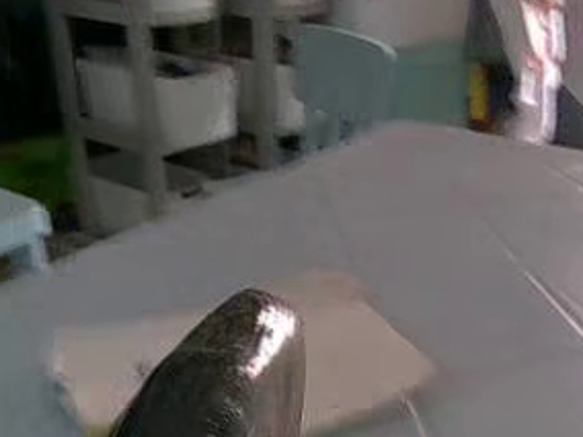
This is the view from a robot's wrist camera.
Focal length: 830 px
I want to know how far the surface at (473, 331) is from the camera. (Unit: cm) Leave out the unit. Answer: 43.2
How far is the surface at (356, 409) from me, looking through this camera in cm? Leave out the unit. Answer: 35.9
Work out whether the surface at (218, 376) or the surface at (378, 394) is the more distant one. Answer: surface at (378, 394)
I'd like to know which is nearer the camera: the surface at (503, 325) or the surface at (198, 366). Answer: surface at (198, 366)
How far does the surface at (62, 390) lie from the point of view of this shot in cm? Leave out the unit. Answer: 37.5
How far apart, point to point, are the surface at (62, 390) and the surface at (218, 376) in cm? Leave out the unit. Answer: 31.9
